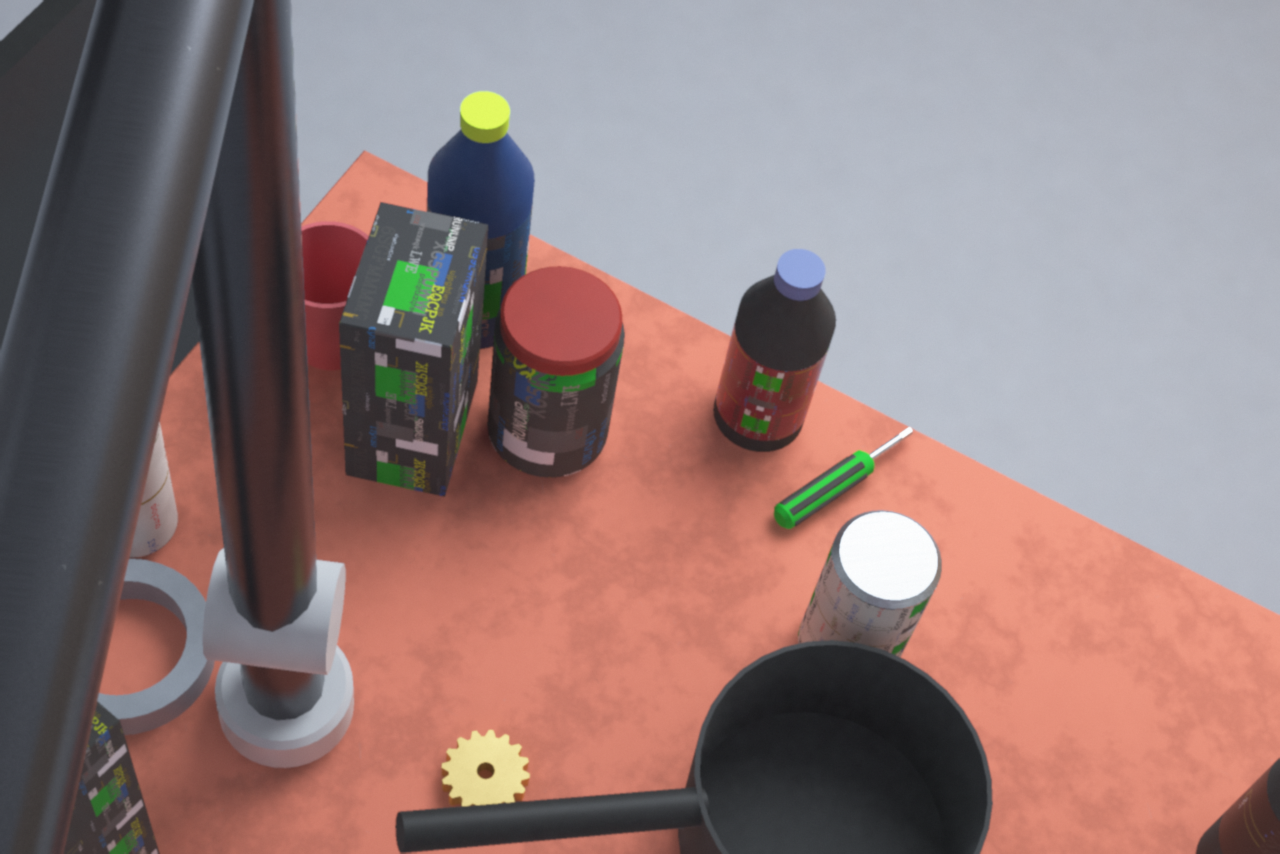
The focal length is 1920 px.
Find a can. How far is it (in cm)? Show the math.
Location: (874, 583)
Endpoints: (854, 641), (904, 515)
Apparent size = sqrt((904 - 854)^2 + (641 - 515)^2) = 136 px
Actual size ≈ 8.1 cm
Distance = focal length * actual size / apparent size = 1920 * 8.1 / 136 = 114.4 cm
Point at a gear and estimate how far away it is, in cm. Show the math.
Location: (479, 760)
Endpoints: (442, 770), (527, 764)
Apparent size = sqrt((527 - 442)^2 + (770 - 764)^2) = 85 px
Actual size ≈ 5.1 cm
Distance = focal length * actual size / apparent size = 1920 * 5.1 / 85 = 115.2 cm
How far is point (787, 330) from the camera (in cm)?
119.4
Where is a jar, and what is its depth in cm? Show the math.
Location: (554, 371)
Endpoints: (492, 363), (617, 380)
Apparent size = sqrt((617 - 492)^2 + (380 - 363)^2) = 126 px
Actual size ≈ 7.8 cm
Distance = focal length * actual size / apparent size = 1920 * 7.8 / 126 = 118.9 cm
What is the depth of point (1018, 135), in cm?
238.2
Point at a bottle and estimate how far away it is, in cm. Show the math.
Location: (775, 355)
Endpoints: (731, 334), (822, 365)
Apparent size = sqrt((822 - 731)^2 + (365 - 334)^2) = 96 px
Actual size ≈ 6.1 cm
Distance = focal length * actual size / apparent size = 1920 * 6.1 / 96 = 122.0 cm
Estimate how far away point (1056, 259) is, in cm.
228.2
